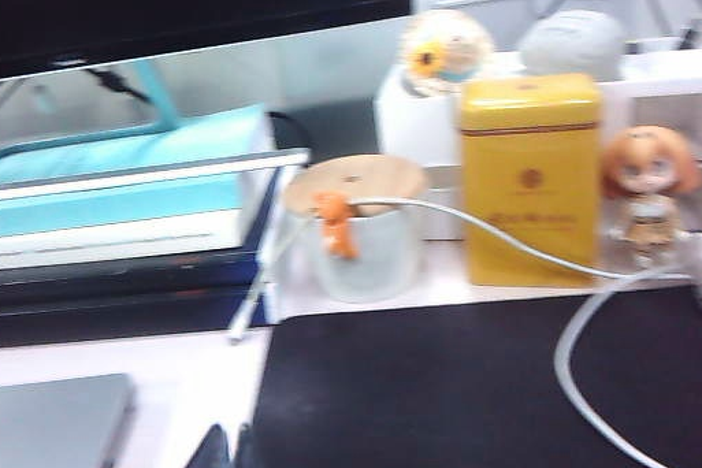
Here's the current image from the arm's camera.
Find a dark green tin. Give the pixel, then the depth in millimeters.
Not in this picture.
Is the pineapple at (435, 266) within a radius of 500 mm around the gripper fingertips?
No pineapple in view.
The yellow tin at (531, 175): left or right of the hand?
Right.
